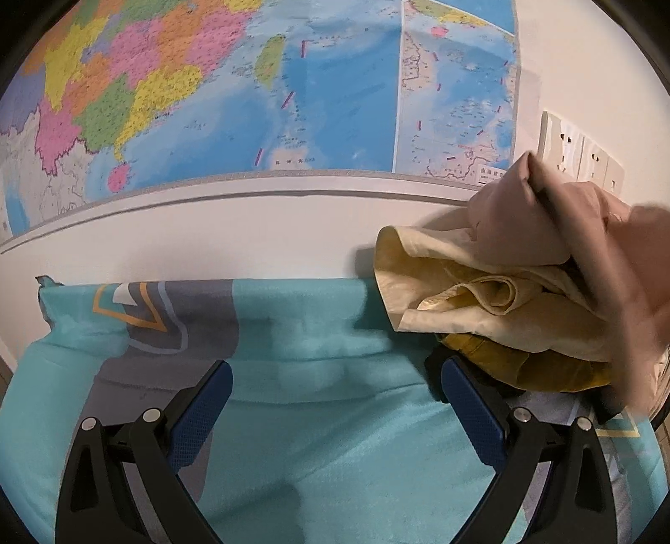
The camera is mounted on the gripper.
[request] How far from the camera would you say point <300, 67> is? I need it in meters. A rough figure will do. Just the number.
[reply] 0.16
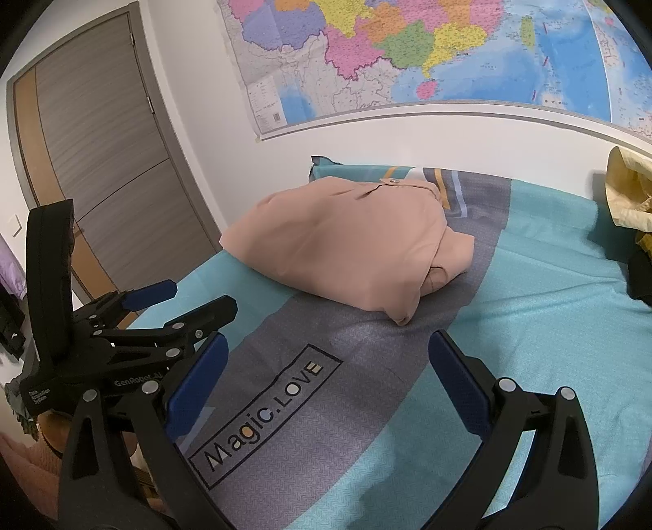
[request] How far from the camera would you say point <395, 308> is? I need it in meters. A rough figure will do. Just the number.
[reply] 0.20
